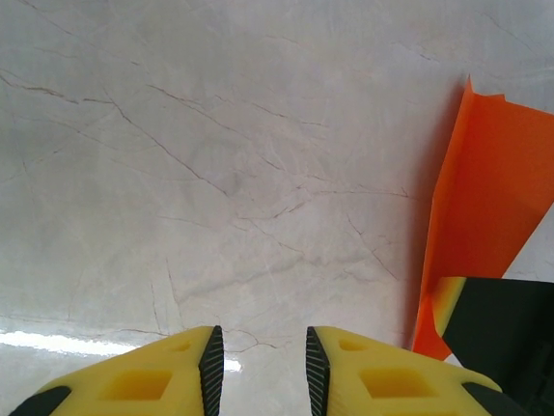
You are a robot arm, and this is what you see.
The camera's distance to the point at 89,80 comes out to 5 in.
Between the point at 240,158 and the point at 539,82, the one lying at greater depth is the point at 539,82.
Given the point at 365,201 and the point at 448,259, the farther one from the lens is the point at 448,259.
The point at 515,194 is at a depth of 10 in.
